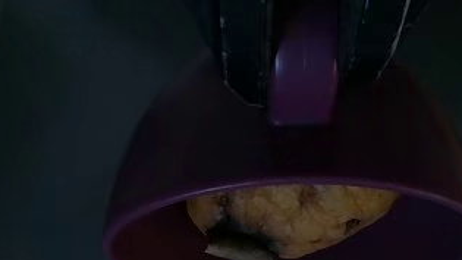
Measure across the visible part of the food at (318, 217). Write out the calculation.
Physical span ≈ 5.4 cm
Opposite edges: (203, 232), (389, 209)
Span in pixels = √((389 − 203)² + (232 − 209)²) = 187 px
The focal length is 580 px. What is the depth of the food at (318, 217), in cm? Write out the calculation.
Depth = focal length × physical span ÷ span in pixels = 580 × 5.4 ÷ 187 = 16.7 cm
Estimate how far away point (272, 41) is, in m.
0.088
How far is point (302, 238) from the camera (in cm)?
16.5
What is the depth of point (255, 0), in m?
0.078
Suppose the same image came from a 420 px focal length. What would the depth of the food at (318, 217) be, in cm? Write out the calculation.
Depth = focal length × physical span ÷ span in pixels = 420 × 5.4 ÷ 187 = 12.1 cm
